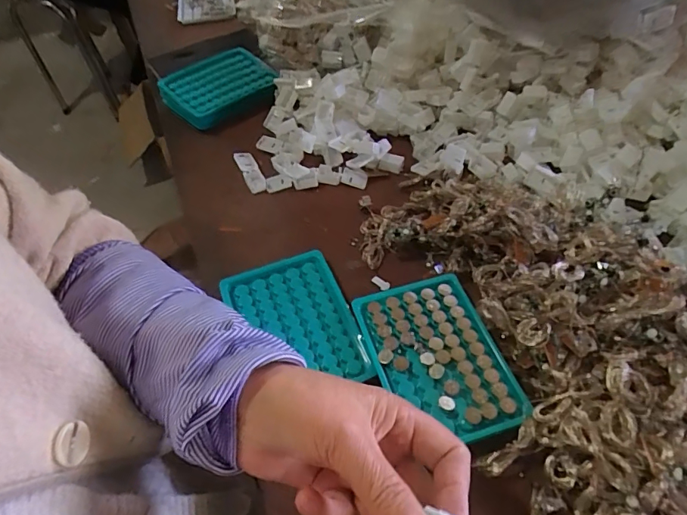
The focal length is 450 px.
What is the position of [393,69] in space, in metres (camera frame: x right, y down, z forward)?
(0.062, -0.230, 0.549)

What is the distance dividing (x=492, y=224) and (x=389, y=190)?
119 millimetres

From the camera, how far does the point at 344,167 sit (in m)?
0.500

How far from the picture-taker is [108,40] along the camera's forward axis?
204.4cm

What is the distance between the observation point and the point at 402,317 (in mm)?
367

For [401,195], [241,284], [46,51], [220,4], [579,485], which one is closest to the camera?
[579,485]

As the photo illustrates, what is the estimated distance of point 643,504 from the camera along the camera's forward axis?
26.1 cm

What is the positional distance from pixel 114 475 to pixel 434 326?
243 mm

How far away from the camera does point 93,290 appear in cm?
30.5

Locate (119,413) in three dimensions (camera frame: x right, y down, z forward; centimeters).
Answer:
(-13.4, 9.3, 26.8)

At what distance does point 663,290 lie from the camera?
0.312 meters

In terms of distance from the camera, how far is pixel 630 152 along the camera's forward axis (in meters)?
0.463

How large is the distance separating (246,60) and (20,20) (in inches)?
72.64

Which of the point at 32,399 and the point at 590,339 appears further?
the point at 590,339

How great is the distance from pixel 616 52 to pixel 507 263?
29.7 cm

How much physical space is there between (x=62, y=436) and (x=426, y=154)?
1.400 feet

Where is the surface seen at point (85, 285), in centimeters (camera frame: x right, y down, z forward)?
(-17.7, 2.0, 30.8)

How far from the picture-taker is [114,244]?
1.141ft

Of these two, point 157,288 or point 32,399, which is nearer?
point 32,399

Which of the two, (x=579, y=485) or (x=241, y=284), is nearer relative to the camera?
(x=579, y=485)

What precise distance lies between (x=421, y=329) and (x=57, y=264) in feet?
0.901

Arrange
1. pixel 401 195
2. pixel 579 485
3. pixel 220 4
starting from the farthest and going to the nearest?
1. pixel 220 4
2. pixel 401 195
3. pixel 579 485

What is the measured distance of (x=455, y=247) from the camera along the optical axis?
420 millimetres
